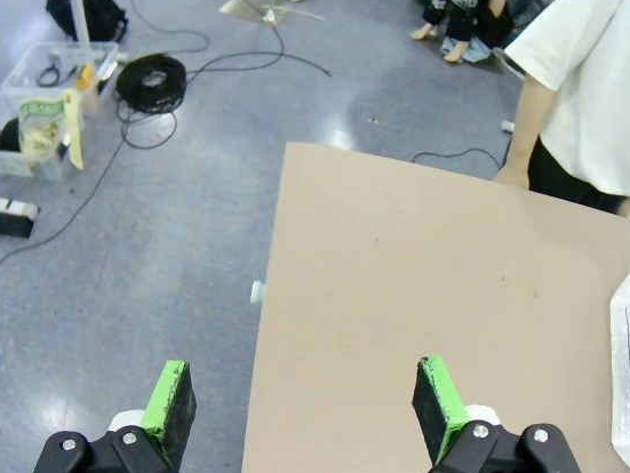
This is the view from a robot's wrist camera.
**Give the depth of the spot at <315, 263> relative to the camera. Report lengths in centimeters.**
49.8

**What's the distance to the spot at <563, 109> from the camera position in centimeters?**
63.0

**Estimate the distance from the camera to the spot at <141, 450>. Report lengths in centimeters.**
8.4

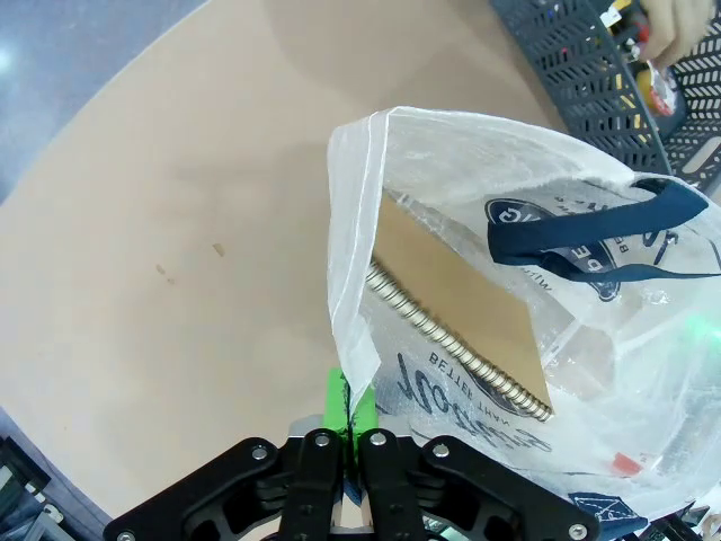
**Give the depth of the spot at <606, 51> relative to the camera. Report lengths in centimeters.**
21.7

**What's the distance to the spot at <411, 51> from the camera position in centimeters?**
31.6

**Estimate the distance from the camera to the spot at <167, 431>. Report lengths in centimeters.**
37.7

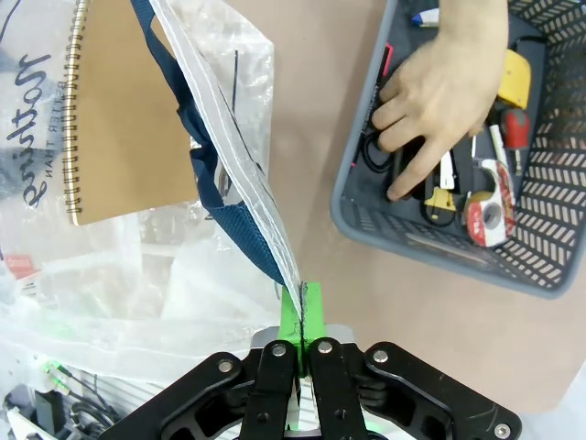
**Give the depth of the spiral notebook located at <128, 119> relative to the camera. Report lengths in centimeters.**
25.7

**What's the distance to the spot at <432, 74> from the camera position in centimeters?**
22.6

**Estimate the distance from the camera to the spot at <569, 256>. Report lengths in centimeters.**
22.3

